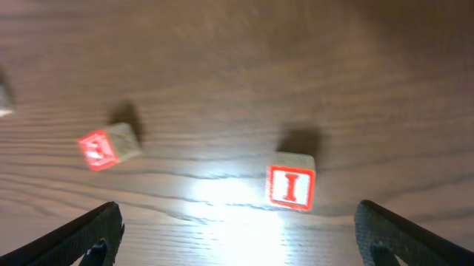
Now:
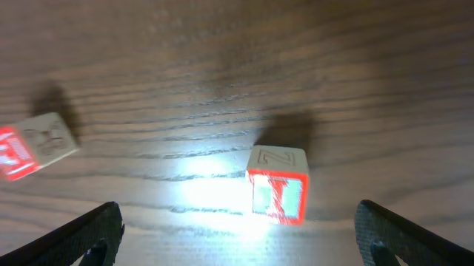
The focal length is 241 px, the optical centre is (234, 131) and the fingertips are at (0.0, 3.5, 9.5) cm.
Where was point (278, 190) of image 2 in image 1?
[292, 182]
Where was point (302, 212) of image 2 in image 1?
[310, 200]
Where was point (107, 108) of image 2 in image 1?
[165, 121]
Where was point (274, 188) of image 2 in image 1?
[289, 181]
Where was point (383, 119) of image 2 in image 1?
[376, 134]
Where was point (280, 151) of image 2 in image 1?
[294, 156]
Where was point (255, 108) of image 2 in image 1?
[275, 124]
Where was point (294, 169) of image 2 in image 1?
[304, 167]
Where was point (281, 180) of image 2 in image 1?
[294, 175]
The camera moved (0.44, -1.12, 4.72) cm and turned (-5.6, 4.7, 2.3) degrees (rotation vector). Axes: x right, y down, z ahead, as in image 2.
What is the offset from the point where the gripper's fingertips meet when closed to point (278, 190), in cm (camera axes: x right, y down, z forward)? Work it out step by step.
Same point in image 1: (292, 182)
Lens distortion: small
With the camera's turn undone = (292, 182) rotated by (5.6, -4.7, -2.3) degrees = (272, 155)
Disparity in y = 155 - 190 = -35 px
Pixels from centre = 155 - 131 = 24 px
Depth = (focal length * move down - pixels from centre * move ahead) / disparity = (241 * (-1.12) - 24 * 4.72) / (-35) = (-269.92 - 113.28) / (-35) = -383.2 / (-35) = 10.9 cm
Right of the camera = (x - centre x) * depth / focal length = (278 - 234) * 10.9 / 241 = 2.0 cm
Down from the camera = (y - centre y) * depth / focal length = (190 - 131) * 10.9 / 241 = 2.7 cm
From the fingertips = (right, down, depth) - fingertips = (2.0, 2.7, 10.9) - (0.0, 3.5, 9.5) = (2.0, -0.8, 1.4) cm
Between the fingers? no
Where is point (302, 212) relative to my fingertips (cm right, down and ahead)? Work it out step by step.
Same point in image 1: (310, 200)
Lens distortion: small
With the camera's turn undone = (310, 200) rotated by (5.6, -4.7, -2.3) degrees = (289, 171)
Disparity in y = 171 - 212 = -41 px
Pixels from centre = 171 - 131 = 40 px
Depth = (focal length * move down - pixels from centre * move ahead) / disparity = (241 * (-1.12) - 40 * 4.72) / (-41) = (-269.92 - 188.8) / (-41) = -458.72 / (-41) = 11.2 cm
Right of the camera = (x - centre x) * depth / focal length = (302 - 234) * 11.2 / 241 = 3.2 cm
Down from the camera = (y - centre y) * depth / focal length = (212 - 131) * 11.2 / 241 = 3.8 cm
From the fingertips = (right, down, depth) - fingertips = (3.2, 3.8, 11.2) - (0.0, 3.5, 9.5) = (3.2, 0.3, 1.7) cm
Between the fingers? maybe
